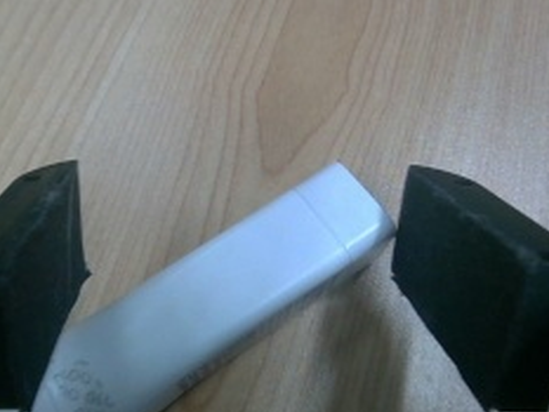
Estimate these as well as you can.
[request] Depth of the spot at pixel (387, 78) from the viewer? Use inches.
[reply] 5.6 inches.
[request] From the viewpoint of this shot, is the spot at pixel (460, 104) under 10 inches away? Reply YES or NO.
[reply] YES.
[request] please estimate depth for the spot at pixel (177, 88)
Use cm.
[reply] 13.9 centimeters.
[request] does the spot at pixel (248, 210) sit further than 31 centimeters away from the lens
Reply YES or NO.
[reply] NO.
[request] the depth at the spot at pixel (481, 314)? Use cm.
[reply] 8.0 centimeters.
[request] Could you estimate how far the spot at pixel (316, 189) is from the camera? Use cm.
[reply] 11.0 centimeters.
